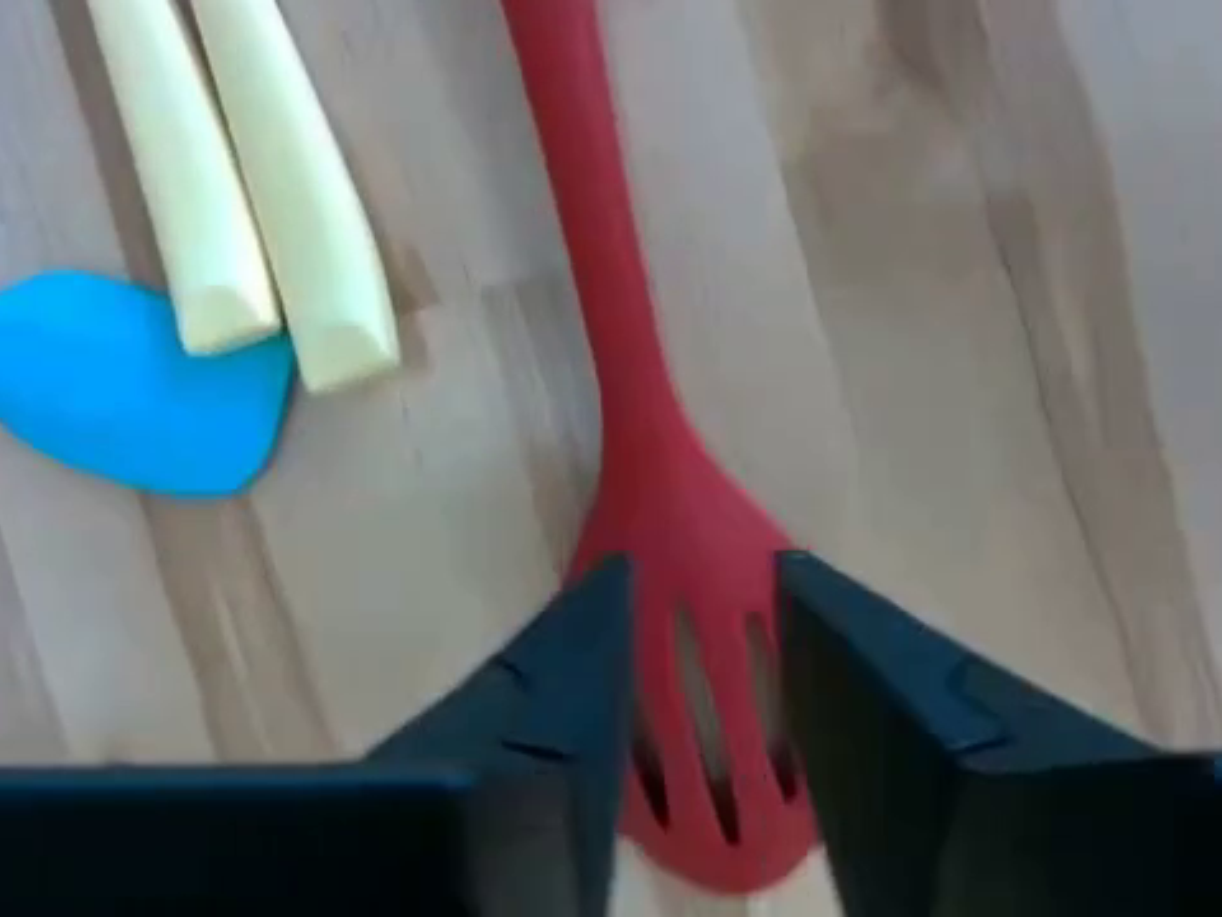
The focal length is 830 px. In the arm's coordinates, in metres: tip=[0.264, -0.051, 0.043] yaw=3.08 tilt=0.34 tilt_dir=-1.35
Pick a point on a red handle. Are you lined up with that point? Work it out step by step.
Red handle: at (568, 115)
Where the gripper would land: (723, 543)
Error right in the image: about -0.030 m
Error up in the image: about 0.080 m
Image right, in the arm's axes = (cos(yaw), sin(yaw)) = (cos(3.08), sin(3.08)) = (-0.998, 0.062)
Image up, in the arm's axes = (-sin(yaw), cos(yaw)) = (-0.062, -0.998)
Move = error right * image right + error up * image up = -0.030 * (-0.998, 0.062) + 0.080 * (-0.062, -0.998) = (0.025, -0.082) m
Target = tip + move = (0.264, -0.051) + (0.025, -0.082) = (0.289, -0.133) m
Length of the move = sqrt(0.025^2 + (-0.082)^2) = 0.086 m
Lined up (within 0.02 m)? 0.086 >= 0.02, so no
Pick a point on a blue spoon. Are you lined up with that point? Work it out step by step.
Blue spoon: at (148, 416)
Where the gripper would land: (723, 543)
Error right in the image: about -0.113 m
Error up in the image: about 0.023 m
Image right, in the arm's axes = (cos(yaw), sin(yaw)) = (cos(3.08), sin(3.08)) = (-0.998, 0.062)
Image up, in the arm's axes = (-sin(yaw), cos(yaw)) = (-0.062, -0.998)
Move = error right * image right + error up * image up = -0.113 * (-0.998, 0.062) + 0.023 * (-0.062, -0.998) = (0.111, -0.030) m
Target = tip + move = (0.264, -0.051) + (0.111, -0.030) = (0.375, -0.081) m
Length of the move = sqrt(0.111^2 + (-0.030)^2) = 0.115 m
Lined up (within 0.02 m)? 0.115 >= 0.02, so no
